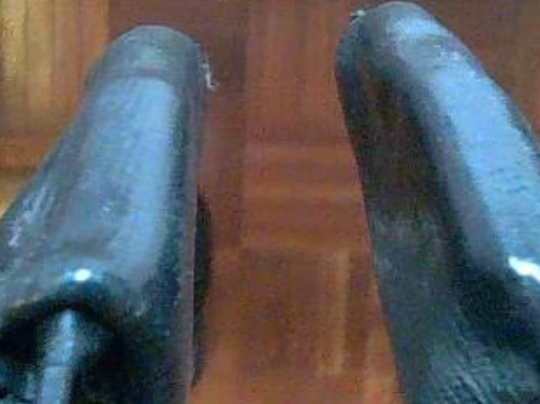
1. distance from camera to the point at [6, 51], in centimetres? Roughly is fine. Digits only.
65
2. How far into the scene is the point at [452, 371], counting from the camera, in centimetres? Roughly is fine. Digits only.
7
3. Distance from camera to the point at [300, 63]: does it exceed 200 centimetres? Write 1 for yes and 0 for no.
0
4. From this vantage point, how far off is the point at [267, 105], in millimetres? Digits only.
669
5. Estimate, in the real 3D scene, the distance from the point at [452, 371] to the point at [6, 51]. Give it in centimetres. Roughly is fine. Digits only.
66
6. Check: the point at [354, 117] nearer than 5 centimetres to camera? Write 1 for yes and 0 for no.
0
